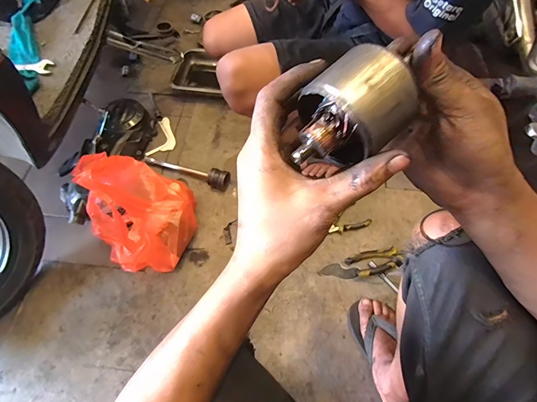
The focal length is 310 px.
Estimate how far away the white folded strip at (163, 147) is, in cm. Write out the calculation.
Edge pixels: (164, 116), (148, 156)
Physical span ≈ 13.5 cm
Apparent span = √((164 - 148)² + (156 - 116)²) = 43 px
Depth = focal length × physical span / apparent span = 310 × 13.5 / 43 = 97.3 cm
